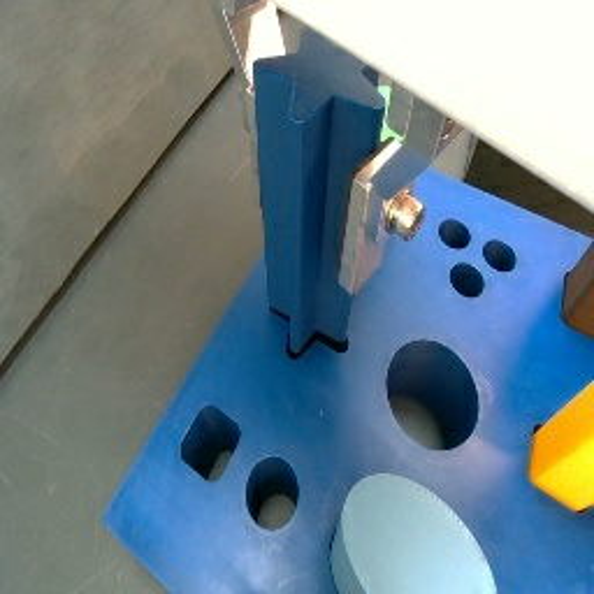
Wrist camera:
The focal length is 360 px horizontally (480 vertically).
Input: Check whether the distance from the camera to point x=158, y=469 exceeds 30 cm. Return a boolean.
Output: false
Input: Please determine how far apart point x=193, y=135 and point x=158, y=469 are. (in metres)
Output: 0.258 m
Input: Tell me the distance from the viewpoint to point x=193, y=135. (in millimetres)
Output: 347 mm
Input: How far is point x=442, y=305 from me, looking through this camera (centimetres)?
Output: 19.4 cm
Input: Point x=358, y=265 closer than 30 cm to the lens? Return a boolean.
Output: true
